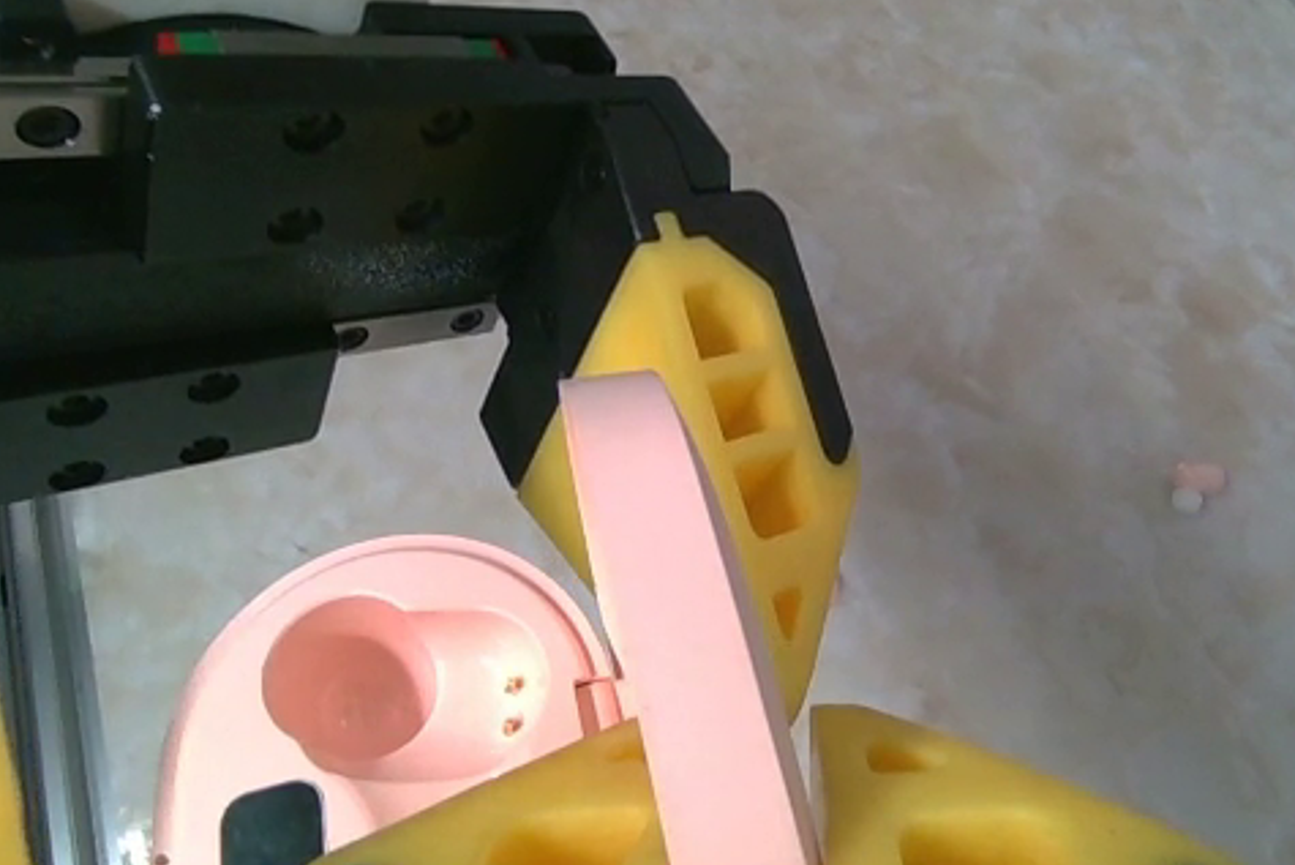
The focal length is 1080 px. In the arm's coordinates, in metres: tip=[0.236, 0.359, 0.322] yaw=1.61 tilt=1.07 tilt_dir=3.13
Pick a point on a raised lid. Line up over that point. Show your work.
Raised lid: pixel (680, 615)
Going straight down, the gripper lands at: (782, 755)
Gap right in the picture ≈ -0.010 m
Gap up in the picture ≈ 0.000 m
Picture right, in the arm's axes = (cos(yaw), sin(yaw)) = (cos(1.61), sin(1.61)) = (-0.039, 0.999)
Picture up, in the arm's axes = (-sin(yaw), cos(yaw)) = (-0.999, -0.039)
Move = gap right × picture right + gap up × picture up = -0.010 × (-0.039, 0.999) + 0.000 × (-0.999, -0.039) = (0.000, -0.010) m
Target = tip + move = (0.236, 0.359) + (0.000, -0.010) = (0.236, 0.349) m
Length of the move = √(0.000² + (-0.010)²) = 0.010 m
Lined up already (within 0.02 m)? 0.010 < 0.02, so yes
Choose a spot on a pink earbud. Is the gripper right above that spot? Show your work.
Pink earbud: pixel (1190, 487)
Going straight down, the gripper lands at: (782, 755)
Gap right in the picture ≈ 0.210 m
Gap up in the picture ≈ 0.195 m
Picture right, in the arm's axes = (cos(yaw), sin(yaw)) = (cos(1.61), sin(1.61)) = (-0.039, 0.999)
Picture up, in the arm's axes = (-sin(yaw), cos(yaw)) = (-0.999, -0.039)
Move = gap right × picture right + gap up × picture up = 0.210 × (-0.039, 0.999) + 0.195 × (-0.999, -0.039) = (-0.203, 0.202) m
Target = tip + move = (0.236, 0.359) + (-0.203, 0.202) = (0.033, 0.561) m
Length of the move = √((-0.203)² + 0.202²) = 0.286 m
Lined up (within 0.02 m)? 0.286 ≥ 0.02, so no
